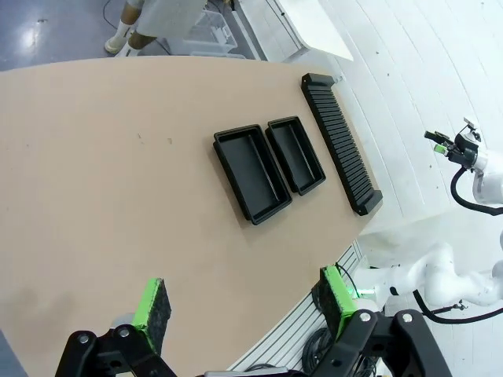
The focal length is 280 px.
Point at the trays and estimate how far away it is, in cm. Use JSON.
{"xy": [271, 165], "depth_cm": 61.8}
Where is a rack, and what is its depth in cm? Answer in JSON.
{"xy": [339, 141], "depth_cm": 88.0}
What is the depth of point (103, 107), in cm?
41.0
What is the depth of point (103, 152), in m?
0.395
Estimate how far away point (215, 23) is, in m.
1.999
